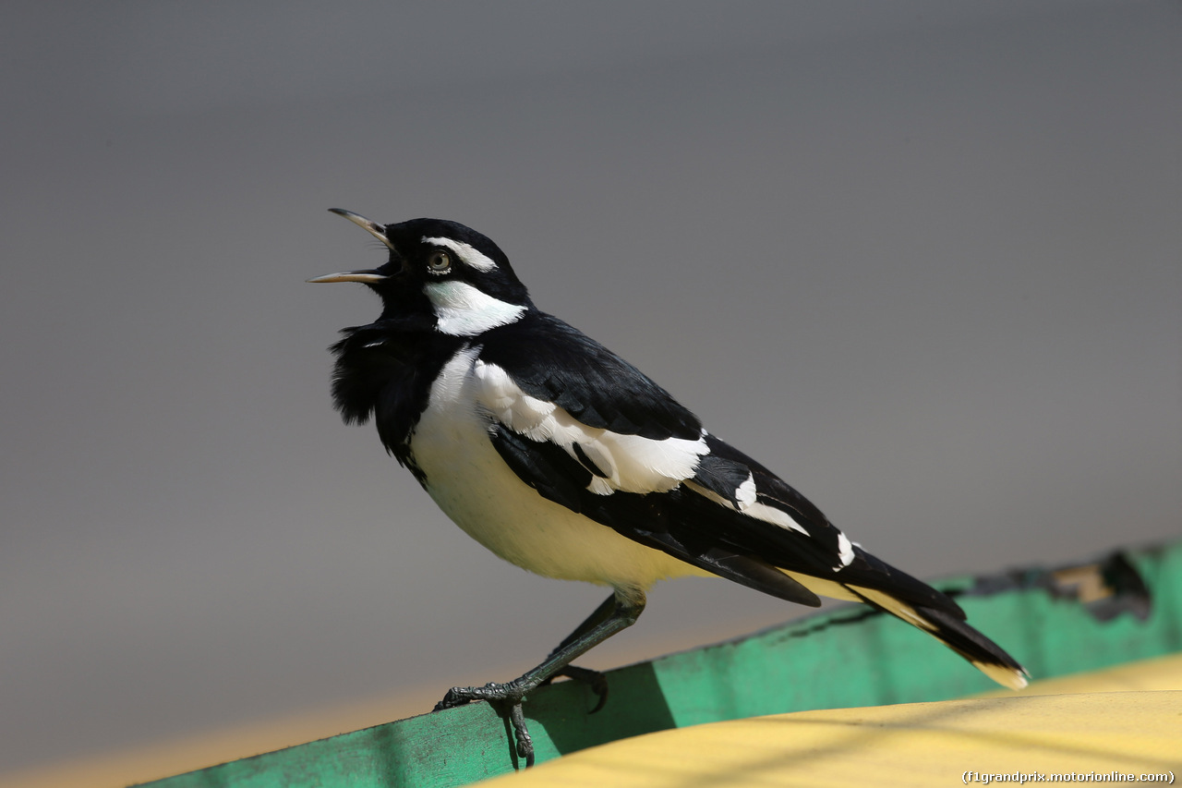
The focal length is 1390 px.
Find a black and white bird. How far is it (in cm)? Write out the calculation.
Position in the image: (586, 457)
Endpoints: (308, 279), (1024, 682)
Apparent size = √((1024 − 308)² + (682 − 279)²) = 822 px
Actual size ≈ 22.5 cm
Depth = focal length × actual size / apparent size = 1390 × 22.5 / 822 = 38.0 cm
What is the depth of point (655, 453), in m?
0.38
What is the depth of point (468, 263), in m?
0.41
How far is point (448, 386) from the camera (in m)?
0.37
